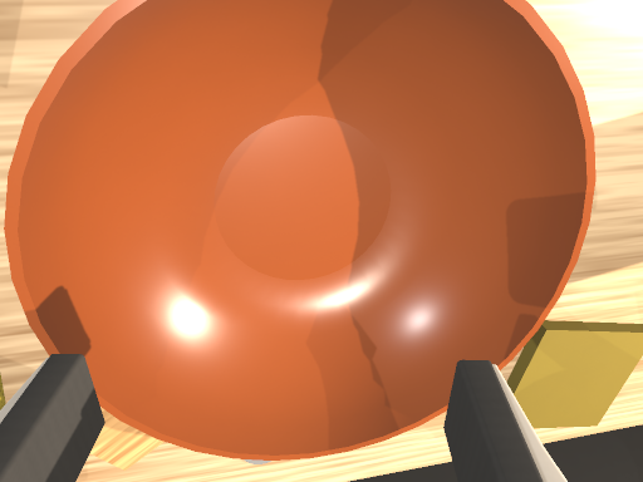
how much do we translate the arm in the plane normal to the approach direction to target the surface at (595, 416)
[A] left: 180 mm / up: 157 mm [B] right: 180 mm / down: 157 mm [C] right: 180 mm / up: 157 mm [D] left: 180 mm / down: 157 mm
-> B
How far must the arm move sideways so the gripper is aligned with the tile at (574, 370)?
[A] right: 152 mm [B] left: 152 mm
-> A
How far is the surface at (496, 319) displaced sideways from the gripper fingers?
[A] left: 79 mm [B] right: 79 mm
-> B
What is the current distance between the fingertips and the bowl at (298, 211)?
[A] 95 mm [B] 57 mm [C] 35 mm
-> A
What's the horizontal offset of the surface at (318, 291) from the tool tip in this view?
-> Right: 8 mm.
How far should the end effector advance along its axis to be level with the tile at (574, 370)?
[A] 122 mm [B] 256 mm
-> A
